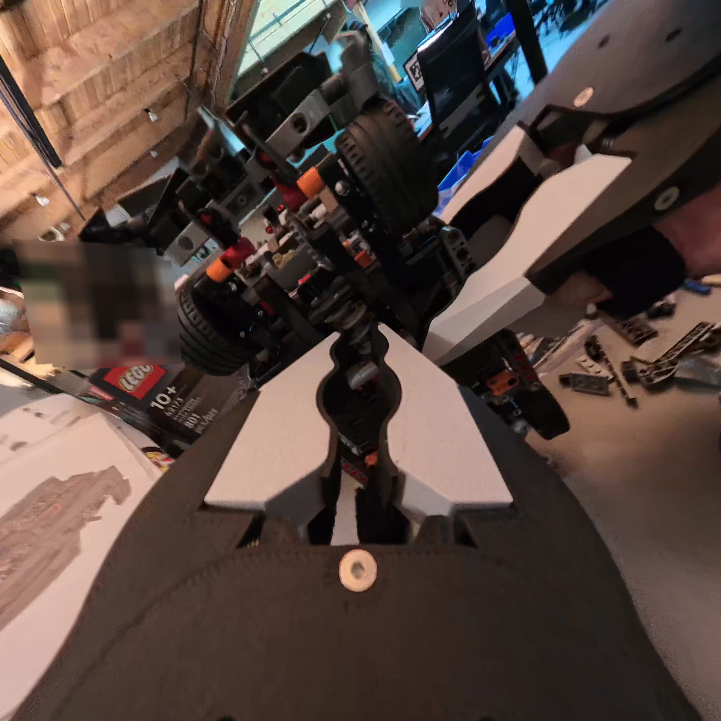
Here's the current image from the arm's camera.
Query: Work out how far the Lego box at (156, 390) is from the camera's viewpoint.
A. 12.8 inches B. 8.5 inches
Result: A
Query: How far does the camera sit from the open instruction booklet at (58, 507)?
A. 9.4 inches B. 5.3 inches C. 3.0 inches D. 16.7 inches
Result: A
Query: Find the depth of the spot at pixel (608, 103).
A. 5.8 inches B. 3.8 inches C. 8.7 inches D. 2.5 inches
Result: B
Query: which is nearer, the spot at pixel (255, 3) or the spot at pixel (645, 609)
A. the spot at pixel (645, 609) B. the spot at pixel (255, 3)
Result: A
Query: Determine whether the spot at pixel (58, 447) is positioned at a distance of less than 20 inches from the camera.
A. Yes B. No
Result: A
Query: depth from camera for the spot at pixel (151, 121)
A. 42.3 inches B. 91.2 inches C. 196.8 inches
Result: C
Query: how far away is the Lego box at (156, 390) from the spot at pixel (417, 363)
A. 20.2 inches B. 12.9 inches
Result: B
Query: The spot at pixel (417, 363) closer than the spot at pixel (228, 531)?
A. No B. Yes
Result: A
